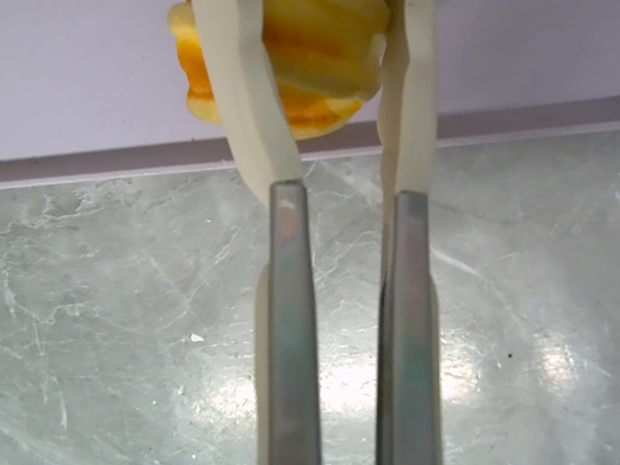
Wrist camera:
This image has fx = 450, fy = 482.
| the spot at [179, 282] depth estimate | 8.2in. |
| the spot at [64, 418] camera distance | 9.4in. |
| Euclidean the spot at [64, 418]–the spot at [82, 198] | 4.4in. |
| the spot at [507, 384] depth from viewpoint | 7.2in. |
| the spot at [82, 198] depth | 8.4in. |
